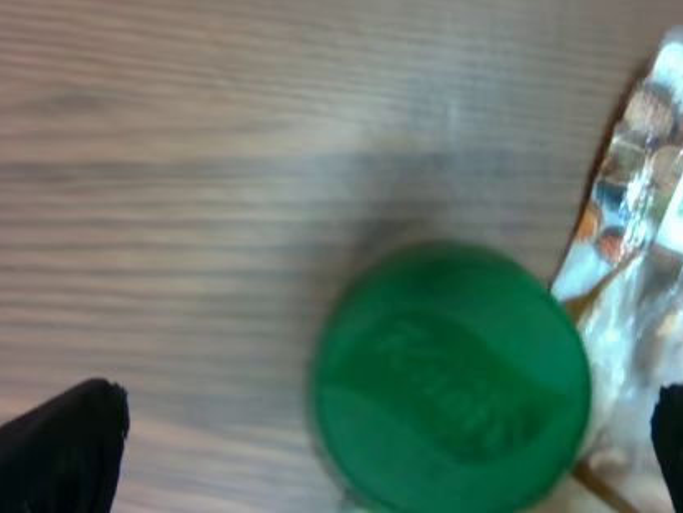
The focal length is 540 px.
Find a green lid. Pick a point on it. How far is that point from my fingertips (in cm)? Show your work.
Where the fingertips would meet: at (401, 409), depth ≈ 9.5 cm
Green lid: at (452, 380), depth ≈ 12.4 cm
Forward = object depth − fingertip depth = 12.4 − 9.5 = 2.9 cm
Right of the fingertips ≈ 1.2 cm
Down from the fingertips ≈ 0.4 cm
Total distance = √(forward² + right² + down²) = √(2.9² + 1.2² + 0.4²) = 3.2 cm
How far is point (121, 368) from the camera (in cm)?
21.1
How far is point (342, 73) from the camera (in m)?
0.205
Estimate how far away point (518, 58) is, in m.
0.205
